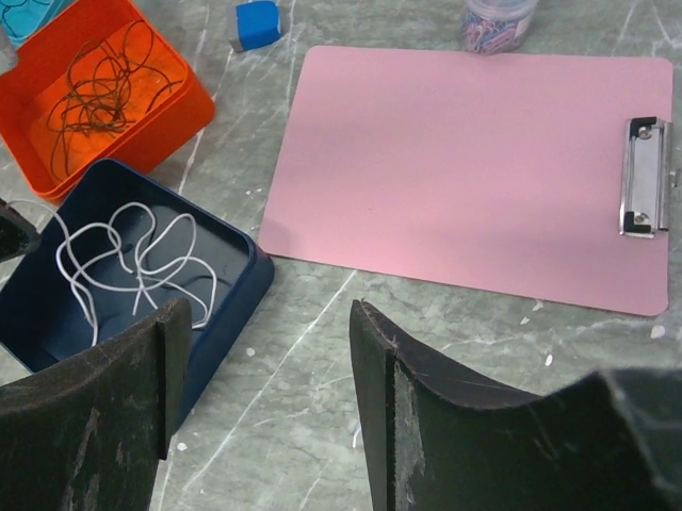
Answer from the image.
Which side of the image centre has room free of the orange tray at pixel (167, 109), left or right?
Right.
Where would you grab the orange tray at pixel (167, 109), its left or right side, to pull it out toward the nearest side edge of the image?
Left.
